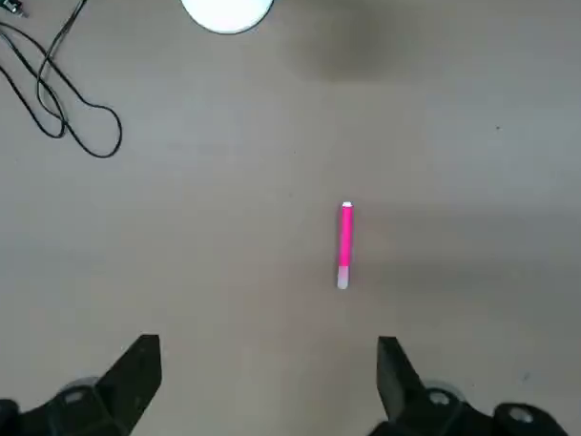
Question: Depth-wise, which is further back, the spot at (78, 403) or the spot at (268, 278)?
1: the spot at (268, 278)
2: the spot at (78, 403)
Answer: 1

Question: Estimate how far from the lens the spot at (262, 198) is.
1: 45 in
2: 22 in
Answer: 2

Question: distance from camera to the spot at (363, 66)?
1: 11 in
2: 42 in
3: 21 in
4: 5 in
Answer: 3

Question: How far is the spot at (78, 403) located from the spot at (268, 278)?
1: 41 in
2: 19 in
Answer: 2

